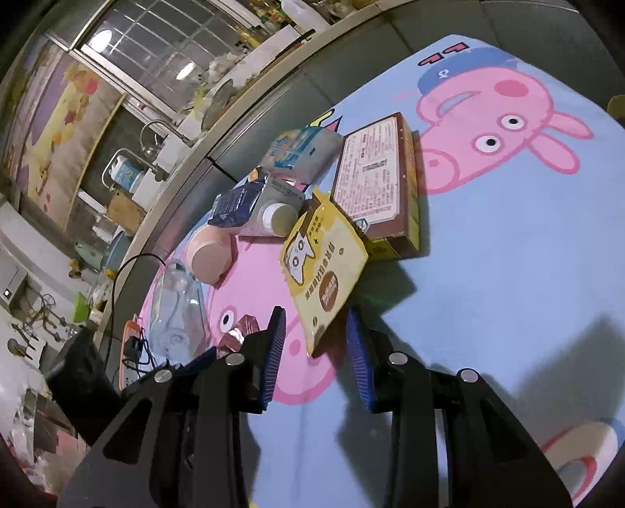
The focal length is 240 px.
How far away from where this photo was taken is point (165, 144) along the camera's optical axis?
0.98m

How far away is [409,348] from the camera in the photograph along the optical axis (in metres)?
0.11

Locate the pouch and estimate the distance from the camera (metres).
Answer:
(324, 266), 0.141 metres

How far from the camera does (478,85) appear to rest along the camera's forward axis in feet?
0.46

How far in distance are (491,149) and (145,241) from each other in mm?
948

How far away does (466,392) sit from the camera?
2.26 inches

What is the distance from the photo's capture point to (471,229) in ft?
0.36

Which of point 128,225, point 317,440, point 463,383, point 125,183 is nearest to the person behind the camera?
point 463,383

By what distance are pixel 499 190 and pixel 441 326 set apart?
84 mm

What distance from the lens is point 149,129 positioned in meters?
0.93

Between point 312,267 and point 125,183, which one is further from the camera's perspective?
point 125,183

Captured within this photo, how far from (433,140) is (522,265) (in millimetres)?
120

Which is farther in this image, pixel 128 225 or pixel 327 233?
pixel 128 225

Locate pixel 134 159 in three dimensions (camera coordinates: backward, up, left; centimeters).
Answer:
(-99.0, 53.7, 100.8)

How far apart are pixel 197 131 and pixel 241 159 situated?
1.794 ft

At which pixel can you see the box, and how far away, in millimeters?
(375, 180), 143 millimeters

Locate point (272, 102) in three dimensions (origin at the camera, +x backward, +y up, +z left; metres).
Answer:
(-0.593, 0.444, 0.122)

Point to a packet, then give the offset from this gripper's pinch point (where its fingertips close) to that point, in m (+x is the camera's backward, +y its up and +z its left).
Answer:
(301, 151), offset (-0.094, 0.140, 0.014)

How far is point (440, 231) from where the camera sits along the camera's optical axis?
0.12 m

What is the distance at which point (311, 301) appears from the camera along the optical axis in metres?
0.15
